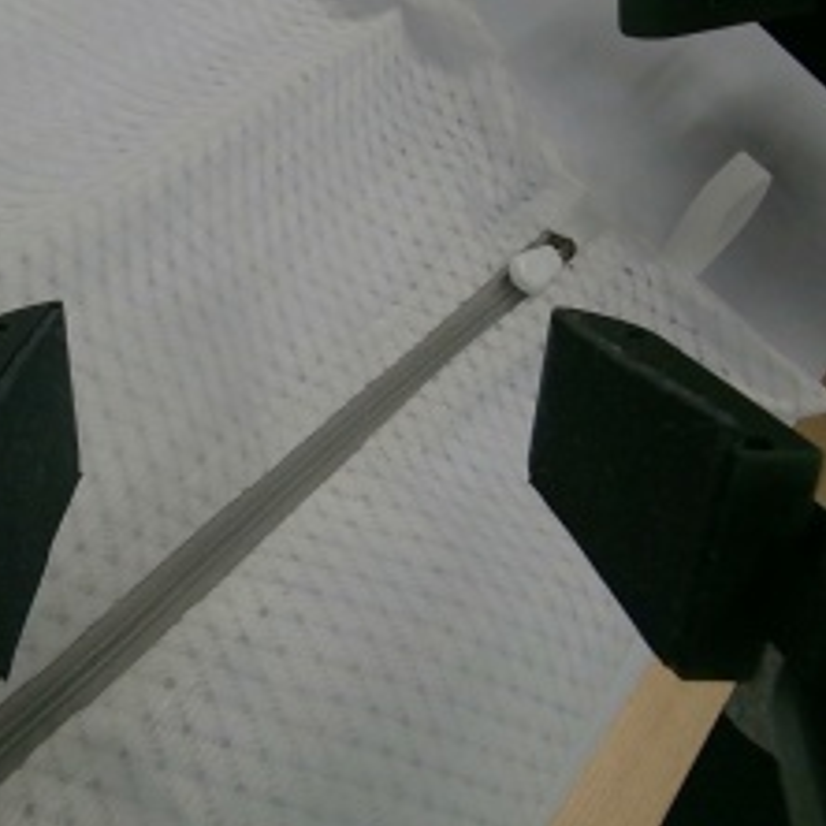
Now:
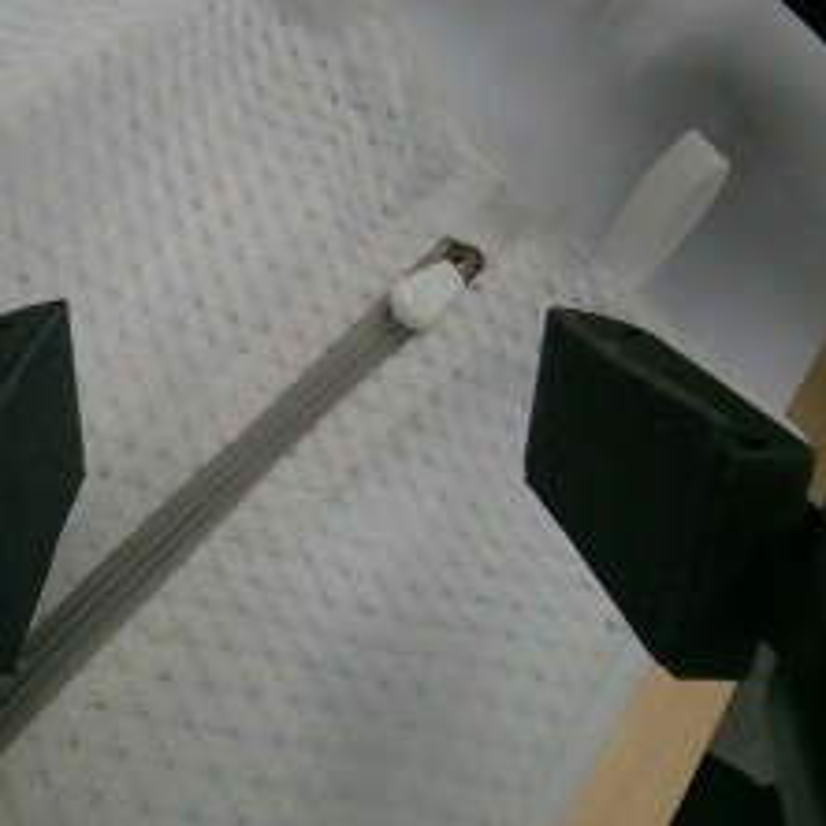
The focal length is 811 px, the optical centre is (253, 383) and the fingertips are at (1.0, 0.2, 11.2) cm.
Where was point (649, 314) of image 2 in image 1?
[706, 296]
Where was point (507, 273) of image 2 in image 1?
[594, 258]
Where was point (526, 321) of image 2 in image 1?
[610, 296]
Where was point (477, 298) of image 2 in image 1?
[573, 274]
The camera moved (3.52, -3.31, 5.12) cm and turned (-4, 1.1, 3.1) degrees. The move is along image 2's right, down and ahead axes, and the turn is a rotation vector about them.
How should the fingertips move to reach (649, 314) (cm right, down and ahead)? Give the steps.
Match in image 1: (706, 296)
Lens distortion: small
Without the rotation = (706, 296) rotated by (4, -1.1, -3.1) degrees = (684, 215)
Shift in y = 215 - 314 = -99 px
Pixels from centre = 215 - 383 = -168 px
Depth = (focal length · move down - pixels from centre · move ahead) / shift = (811 · (-3.31) - (-168) · 5.12) / (-99) = (-2684.41 - (-860.16)) / (-99) = -1824.25 / (-99) = 18.4 cm
Right of the camera = (x - centre x) · depth / focal length = (649 - 253) · 18.4 / 811 = 9.0 cm
Down from the camera = (y - centre y) · depth / focal length = (314 - 383) · 18.4 / 811 = -1.6 cm
From the fingertips = (right, down, depth) - fingertips = (9.0, -1.6, 18.4) - (1.0, 0.2, 11.2) = (8.0, -1.8, 7.2) cm
Would closing now pinch that exact spot? no
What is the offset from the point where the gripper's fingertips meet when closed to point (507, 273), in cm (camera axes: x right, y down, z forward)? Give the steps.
Match in image 1: (594, 258)
Lens distortion: small
Without the rotation = (594, 258) rotated by (4, -1.1, -3.1) degrees = (572, 182)
Shift in y = 182 - 273 = -91 px
Pixels from centre = 182 - 383 = -201 px
Depth = (focal length · move down - pixels from centre · move ahead) / shift = (811 · (-3.31) - (-201) · 5.12) / (-91) = (-2684.41 - (-1029.12)) / (-91) = -1655.29 / (-91) = 18.2 cm
Right of the camera = (x - centre x) · depth / focal length = (507 - 253) · 18.2 / 811 = 5.7 cm
Down from the camera = (y - centre y) · depth / focal length = (273 - 383) · 18.2 / 811 = -2.5 cm
From the fingertips = (right, down, depth) - fingertips = (5.7, -2.5, 18.2) - (1.0, 0.2, 11.2) = (4.7, -2.7, 7.0) cm
Would closing now pinch that exact spot? no
